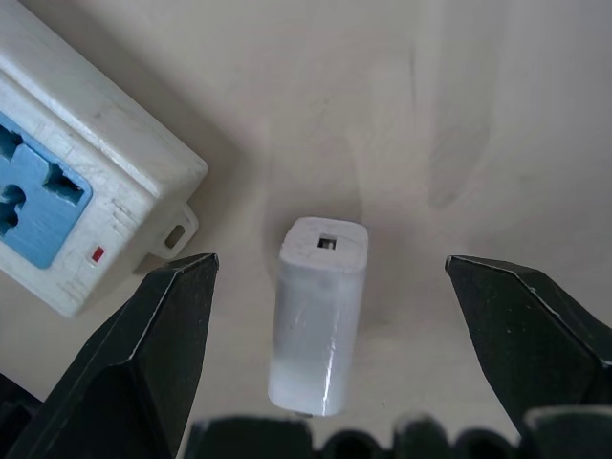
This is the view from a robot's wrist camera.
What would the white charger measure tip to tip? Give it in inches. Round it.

2 inches.

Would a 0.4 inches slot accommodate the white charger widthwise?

No.

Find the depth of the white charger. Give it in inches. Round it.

4 inches.

